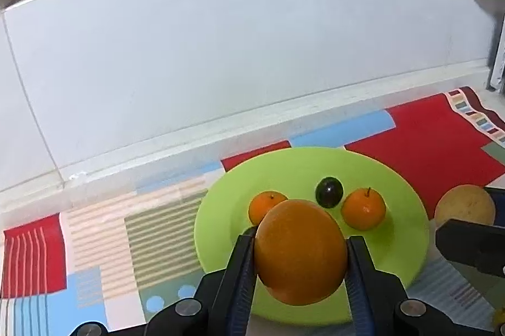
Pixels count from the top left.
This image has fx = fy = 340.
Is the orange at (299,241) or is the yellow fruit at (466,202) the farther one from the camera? yellow fruit
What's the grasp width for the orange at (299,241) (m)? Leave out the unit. 0.031
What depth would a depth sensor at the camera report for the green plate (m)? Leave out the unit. 0.373
